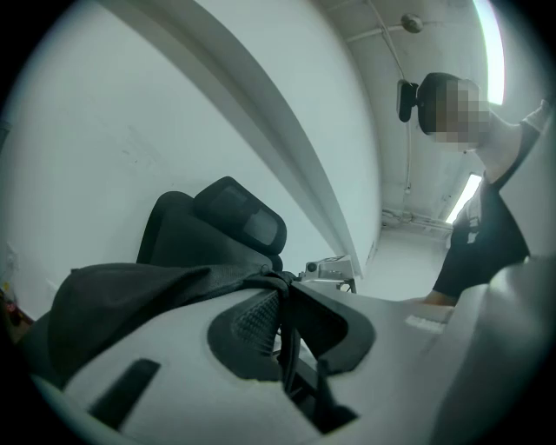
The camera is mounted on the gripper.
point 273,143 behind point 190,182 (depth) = 0.187 m
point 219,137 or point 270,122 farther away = point 270,122
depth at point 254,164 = 0.545 m
